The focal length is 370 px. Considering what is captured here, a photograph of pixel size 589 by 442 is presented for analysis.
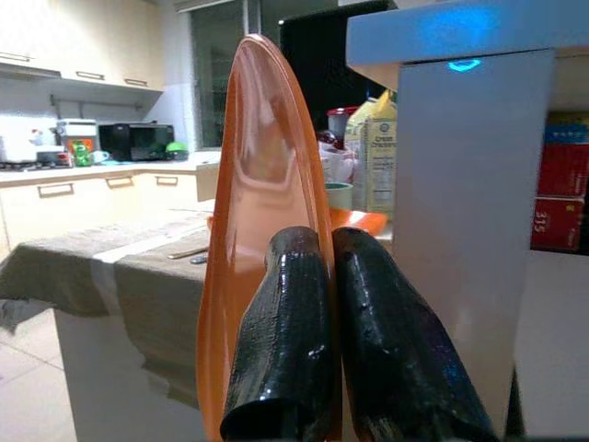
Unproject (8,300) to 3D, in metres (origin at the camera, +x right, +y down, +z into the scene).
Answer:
(-0.403, 0.117, 0.520)

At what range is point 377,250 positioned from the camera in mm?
78

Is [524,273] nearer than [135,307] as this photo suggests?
Yes

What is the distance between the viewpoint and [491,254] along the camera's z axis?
0.833 ft

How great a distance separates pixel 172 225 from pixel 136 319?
23.2 centimetres

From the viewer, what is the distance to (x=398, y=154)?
10.65 inches

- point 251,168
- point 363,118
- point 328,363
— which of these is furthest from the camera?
point 363,118

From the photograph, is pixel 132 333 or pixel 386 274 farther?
pixel 132 333

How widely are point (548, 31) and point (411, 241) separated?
0.509 feet

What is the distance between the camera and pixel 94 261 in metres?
0.43

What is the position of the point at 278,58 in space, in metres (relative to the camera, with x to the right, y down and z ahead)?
(-0.006, -0.058, 0.134)

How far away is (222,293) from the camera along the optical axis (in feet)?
0.77

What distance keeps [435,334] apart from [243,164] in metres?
0.14

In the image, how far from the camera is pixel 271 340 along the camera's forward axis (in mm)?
59

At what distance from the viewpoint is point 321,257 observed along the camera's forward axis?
0.257 ft

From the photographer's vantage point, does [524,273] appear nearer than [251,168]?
No

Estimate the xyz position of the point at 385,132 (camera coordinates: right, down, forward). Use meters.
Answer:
(0.146, -0.136, 0.587)

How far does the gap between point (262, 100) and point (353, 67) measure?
14.8 centimetres

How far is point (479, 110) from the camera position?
0.24 metres

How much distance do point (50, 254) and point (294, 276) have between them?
0.51m

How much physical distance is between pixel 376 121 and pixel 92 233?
47.9cm

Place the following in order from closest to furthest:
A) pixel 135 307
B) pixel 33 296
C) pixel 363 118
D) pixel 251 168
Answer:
pixel 251 168, pixel 135 307, pixel 33 296, pixel 363 118

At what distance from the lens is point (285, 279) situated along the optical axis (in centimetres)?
6.9
